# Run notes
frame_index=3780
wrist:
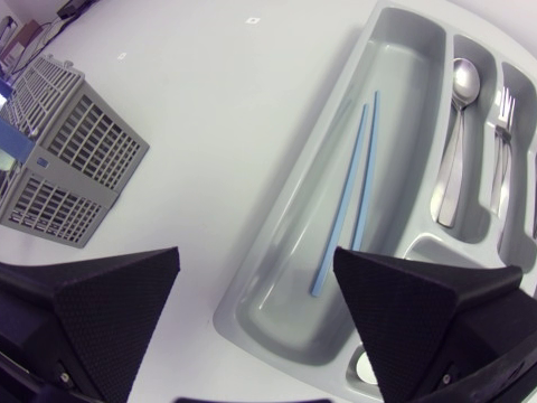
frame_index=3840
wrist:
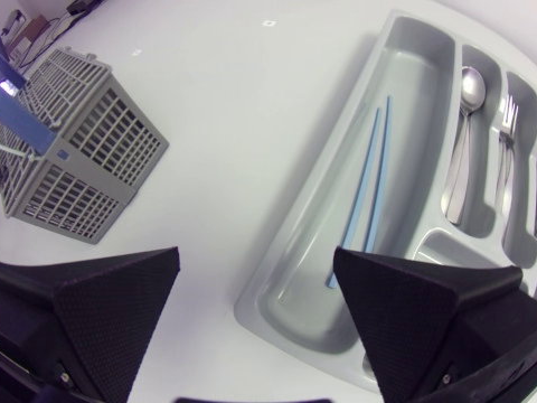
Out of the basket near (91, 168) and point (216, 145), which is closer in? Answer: basket near (91, 168)
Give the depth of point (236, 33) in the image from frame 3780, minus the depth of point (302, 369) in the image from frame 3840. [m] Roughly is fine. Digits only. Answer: 0.12
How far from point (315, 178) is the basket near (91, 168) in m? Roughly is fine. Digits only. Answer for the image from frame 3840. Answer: 0.18
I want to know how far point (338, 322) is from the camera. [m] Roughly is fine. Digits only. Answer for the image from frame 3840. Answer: 0.17
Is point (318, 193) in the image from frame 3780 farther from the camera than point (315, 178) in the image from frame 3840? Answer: yes
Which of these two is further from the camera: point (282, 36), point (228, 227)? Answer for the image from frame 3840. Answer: point (282, 36)
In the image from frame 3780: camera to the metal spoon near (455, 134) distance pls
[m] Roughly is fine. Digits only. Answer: 0.19
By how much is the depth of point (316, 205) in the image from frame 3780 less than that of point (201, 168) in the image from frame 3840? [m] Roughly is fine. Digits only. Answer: 0.04
